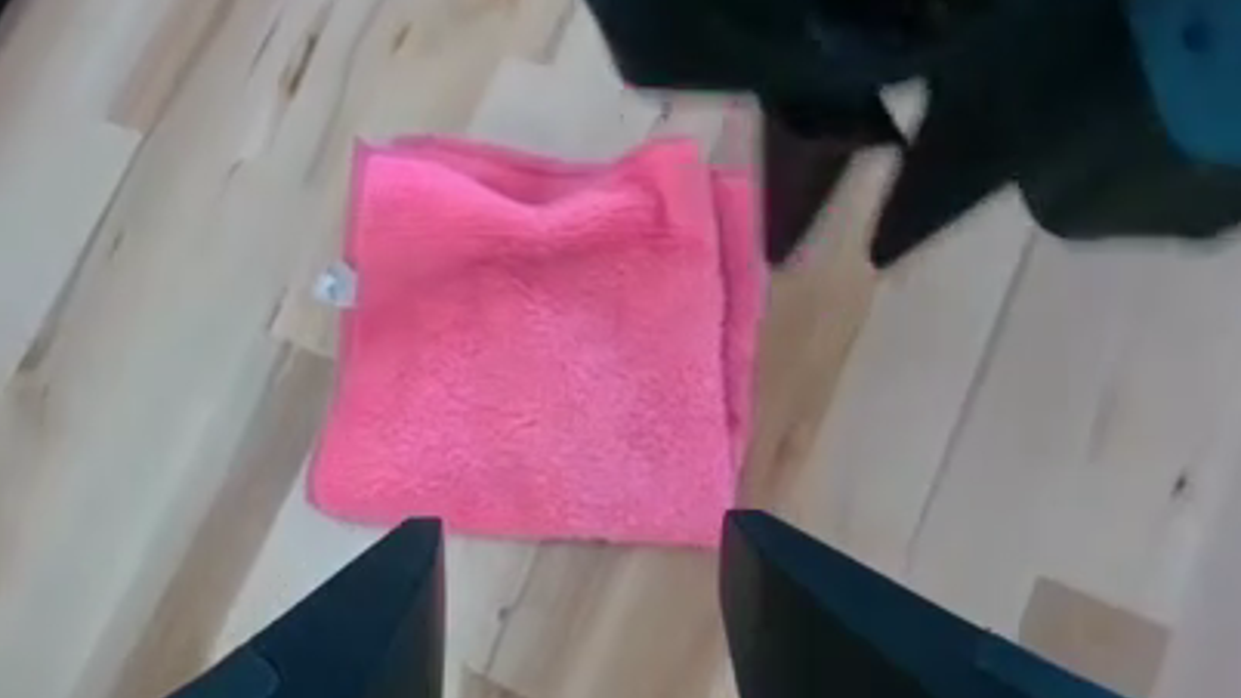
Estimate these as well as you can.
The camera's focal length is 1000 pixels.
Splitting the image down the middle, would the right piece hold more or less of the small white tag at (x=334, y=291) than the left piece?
Less.
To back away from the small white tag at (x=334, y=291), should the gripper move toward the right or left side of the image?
Right.
